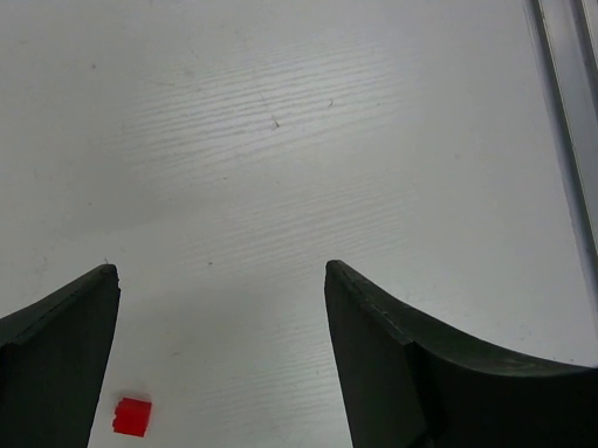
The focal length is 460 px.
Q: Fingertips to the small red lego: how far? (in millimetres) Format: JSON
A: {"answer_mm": 188}
